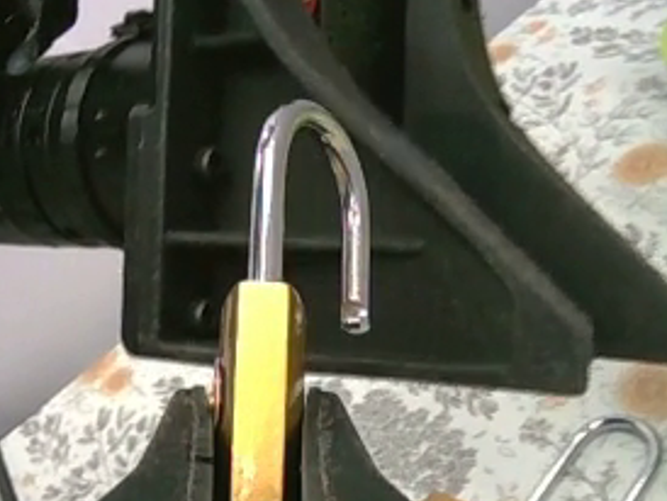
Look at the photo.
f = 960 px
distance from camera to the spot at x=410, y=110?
254 mm

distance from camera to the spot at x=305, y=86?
174 mm

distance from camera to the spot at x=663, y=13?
733 mm

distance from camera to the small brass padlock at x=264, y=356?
119 mm

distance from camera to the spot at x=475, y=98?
245 mm

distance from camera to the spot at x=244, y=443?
118 mm

